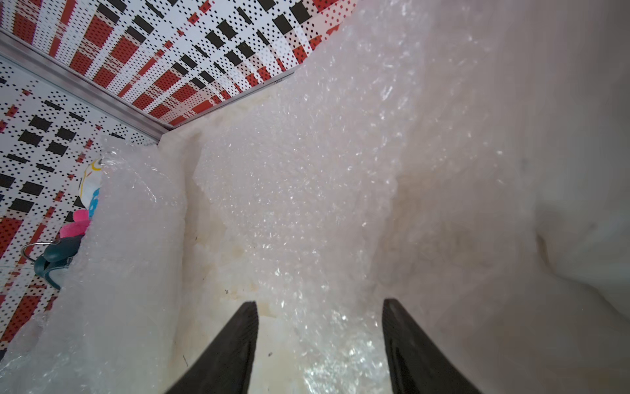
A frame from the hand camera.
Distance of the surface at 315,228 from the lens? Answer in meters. The surface at 315,228 sits about 0.184 m away.
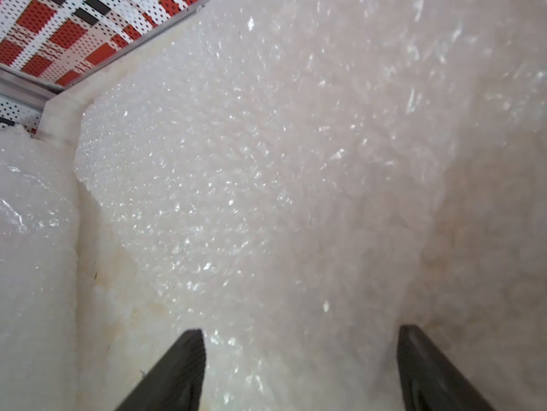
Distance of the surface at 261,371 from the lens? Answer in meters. The surface at 261,371 sits about 0.141 m away.
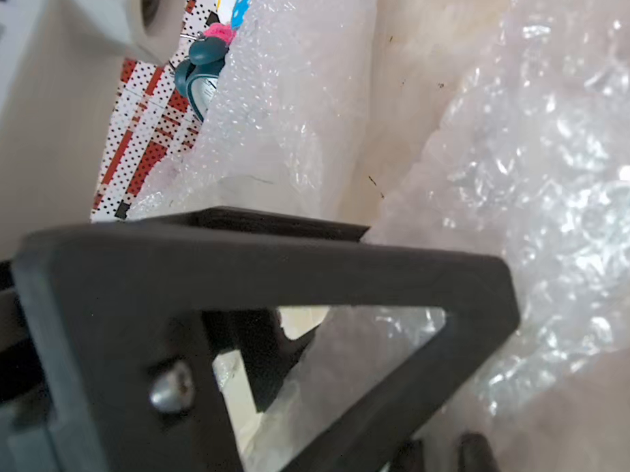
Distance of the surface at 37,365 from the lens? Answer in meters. The surface at 37,365 sits about 0.088 m away.
